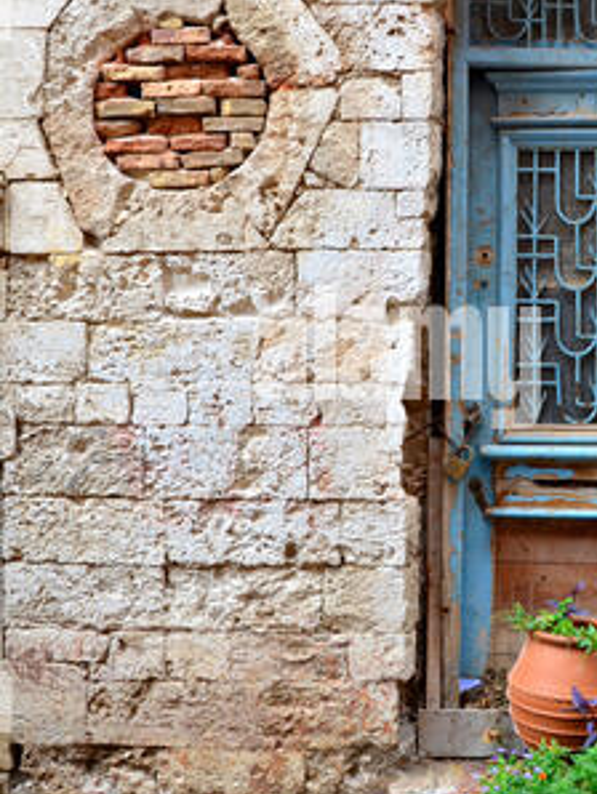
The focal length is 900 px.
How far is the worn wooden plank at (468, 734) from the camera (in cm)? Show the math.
Opposite edges: (417, 742), (520, 742)
Real size ~ 39.2 cm
Size in the image = 520 - 417 = 103 px
Distance from the camera = focal length * real size / size in the image = 900 * 39.2 / 103 = 342.5 cm
